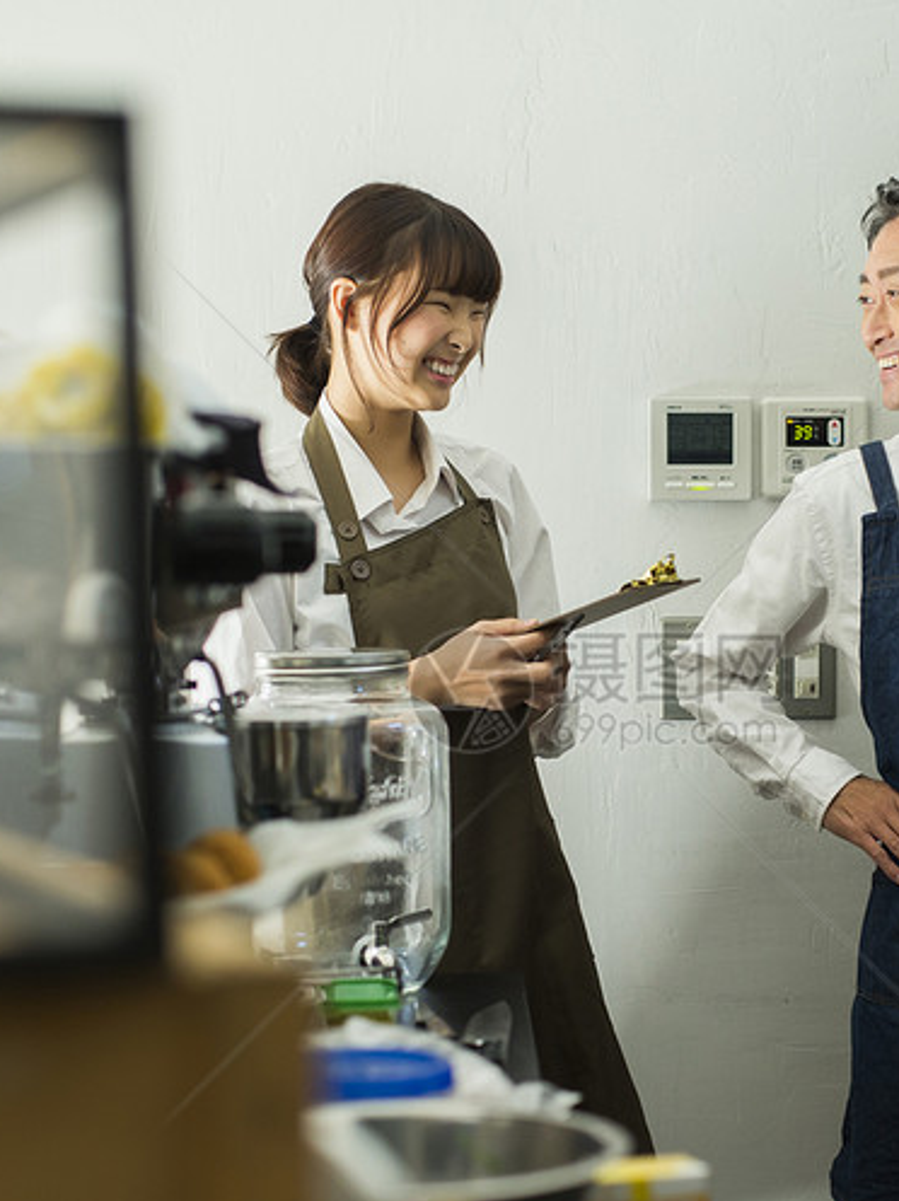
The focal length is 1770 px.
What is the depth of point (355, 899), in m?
1.408
